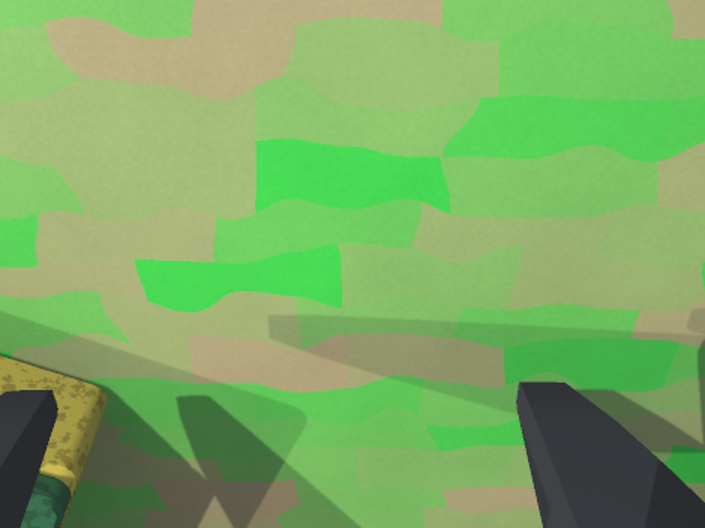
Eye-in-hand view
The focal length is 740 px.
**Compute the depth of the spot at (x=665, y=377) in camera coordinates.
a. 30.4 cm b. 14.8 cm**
b.

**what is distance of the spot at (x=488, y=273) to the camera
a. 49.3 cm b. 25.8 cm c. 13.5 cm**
c.

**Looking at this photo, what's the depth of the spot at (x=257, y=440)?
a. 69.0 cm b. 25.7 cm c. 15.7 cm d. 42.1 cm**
c.

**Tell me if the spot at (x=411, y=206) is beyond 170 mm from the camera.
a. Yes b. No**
b.

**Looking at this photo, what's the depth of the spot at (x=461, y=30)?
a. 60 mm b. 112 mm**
b.

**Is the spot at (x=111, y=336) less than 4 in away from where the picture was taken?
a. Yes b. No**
b.

